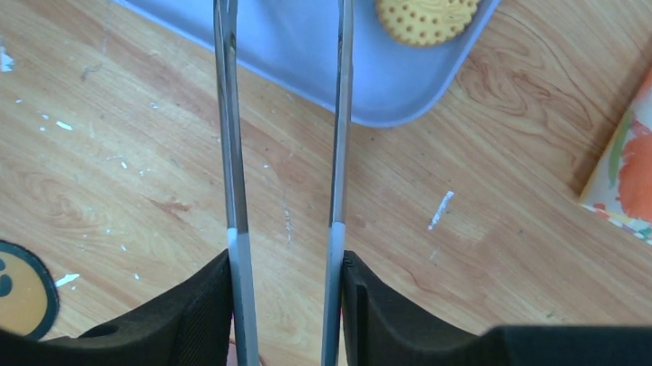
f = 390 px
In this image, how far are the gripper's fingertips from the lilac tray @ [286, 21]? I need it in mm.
~120mm

